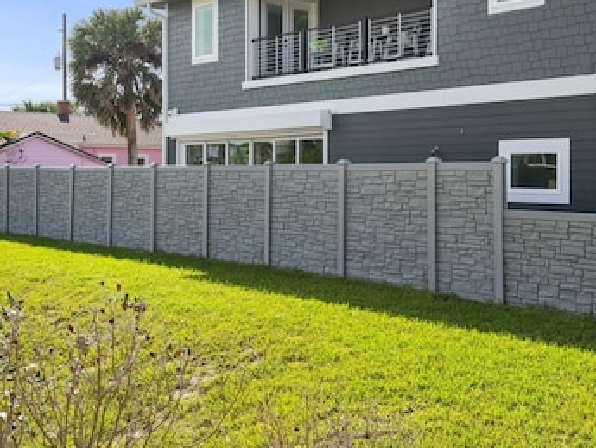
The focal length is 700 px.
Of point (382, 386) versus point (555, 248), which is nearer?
point (382, 386)

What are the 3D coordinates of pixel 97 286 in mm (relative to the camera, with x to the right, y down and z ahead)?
(-3308, 1018, 12365)

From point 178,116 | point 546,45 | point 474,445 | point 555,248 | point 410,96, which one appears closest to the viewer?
point 474,445

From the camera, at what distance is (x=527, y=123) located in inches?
471

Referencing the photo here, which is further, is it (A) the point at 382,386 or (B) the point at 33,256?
(B) the point at 33,256

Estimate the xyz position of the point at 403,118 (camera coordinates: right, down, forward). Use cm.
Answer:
(216, -216, 1413)

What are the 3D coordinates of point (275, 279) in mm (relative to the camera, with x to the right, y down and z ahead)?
(-354, 927, 12137)

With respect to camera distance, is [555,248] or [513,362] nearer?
[513,362]

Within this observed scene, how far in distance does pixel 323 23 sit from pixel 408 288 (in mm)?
10188

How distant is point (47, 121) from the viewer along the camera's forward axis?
45245 millimetres

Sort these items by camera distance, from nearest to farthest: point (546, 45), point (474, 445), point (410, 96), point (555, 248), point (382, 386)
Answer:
point (474, 445) < point (382, 386) < point (555, 248) < point (546, 45) < point (410, 96)

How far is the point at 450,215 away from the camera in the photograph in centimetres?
1053

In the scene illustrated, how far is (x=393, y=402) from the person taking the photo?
20.1 ft

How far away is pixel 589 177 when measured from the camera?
1107cm

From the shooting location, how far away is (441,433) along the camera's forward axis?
17.8 feet

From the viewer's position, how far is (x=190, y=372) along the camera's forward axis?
771cm

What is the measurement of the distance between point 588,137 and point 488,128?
202cm

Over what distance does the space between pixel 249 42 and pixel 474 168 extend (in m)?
9.19

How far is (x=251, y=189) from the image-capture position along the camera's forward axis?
1412 cm

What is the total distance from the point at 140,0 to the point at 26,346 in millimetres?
17493

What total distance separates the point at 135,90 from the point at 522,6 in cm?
2381

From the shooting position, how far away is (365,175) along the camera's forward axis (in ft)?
38.8

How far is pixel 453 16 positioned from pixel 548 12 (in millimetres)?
2105
